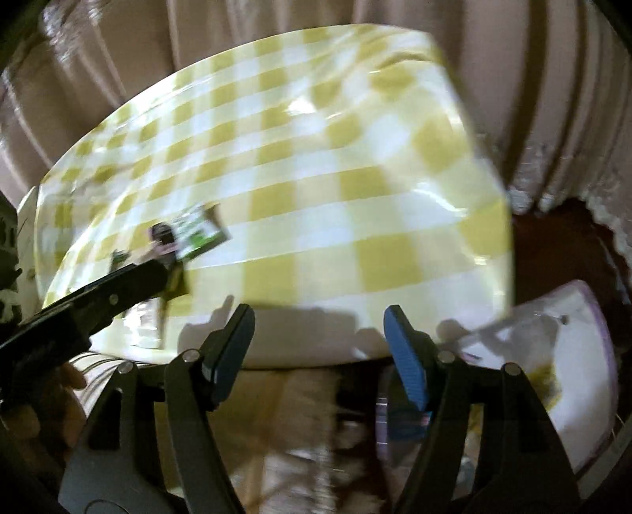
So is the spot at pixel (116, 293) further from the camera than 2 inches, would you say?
Yep
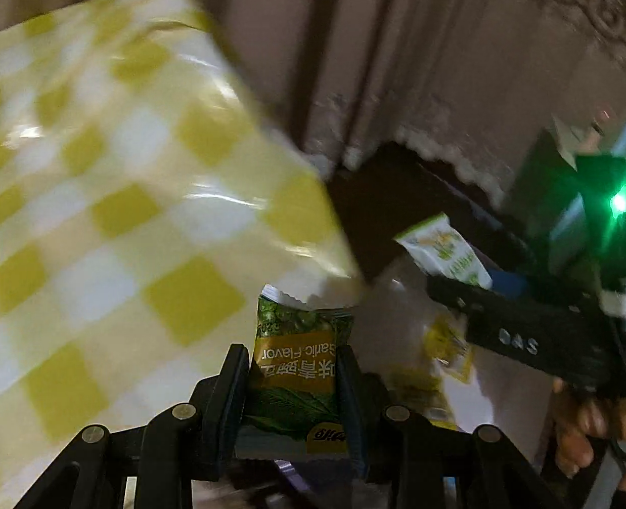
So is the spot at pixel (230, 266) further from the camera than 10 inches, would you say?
Nope
